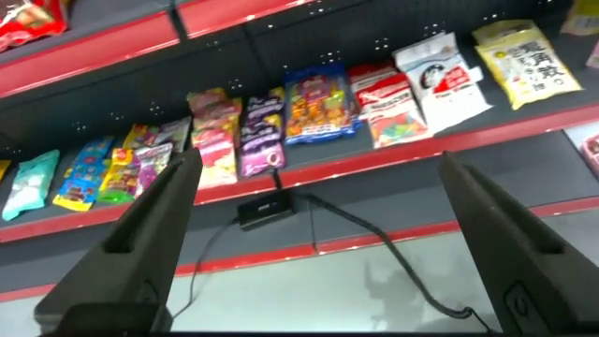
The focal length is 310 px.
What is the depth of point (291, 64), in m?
0.814
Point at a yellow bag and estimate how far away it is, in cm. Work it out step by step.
Location: (533, 76)
Opposite edges: (496, 80), (550, 46)
Size in the image = sqrt((550 - 496)^2 + (80 - 46)^2) = 64 px
True size: about 14.0 cm
Distance = focal length * true size / size in the image = 310 * 14.0 / 64 = 67.8 cm
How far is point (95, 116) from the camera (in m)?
0.922
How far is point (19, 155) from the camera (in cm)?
103.3
